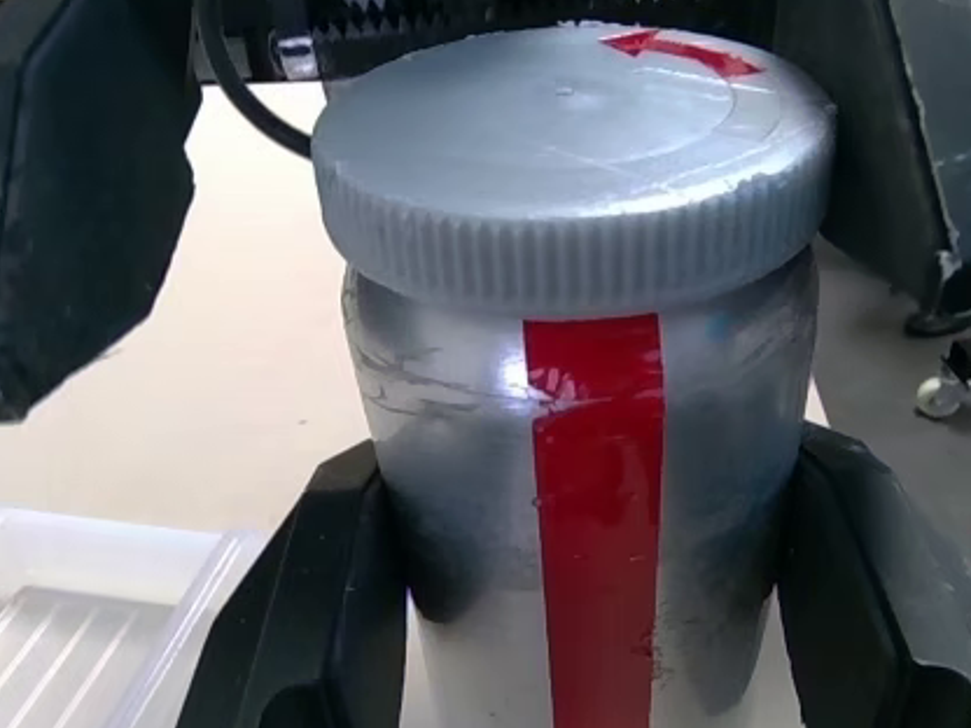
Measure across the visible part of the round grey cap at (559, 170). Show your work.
Real size ≈ 4.8 cm
Opposite edges: (316, 170), (829, 170)
Size in pixels = 829 − 316 = 513 px
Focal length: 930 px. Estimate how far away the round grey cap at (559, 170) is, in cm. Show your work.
Distance = focal length × real size / size in pixels = 930 × 4.8 / 513 = 8.7 cm
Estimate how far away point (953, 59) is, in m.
0.081
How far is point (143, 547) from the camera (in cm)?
28.7
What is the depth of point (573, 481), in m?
0.090
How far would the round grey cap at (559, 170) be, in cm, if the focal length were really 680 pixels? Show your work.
Distance = focal length × real size / size in pixels = 680 × 4.8 / 513 = 6.4 cm
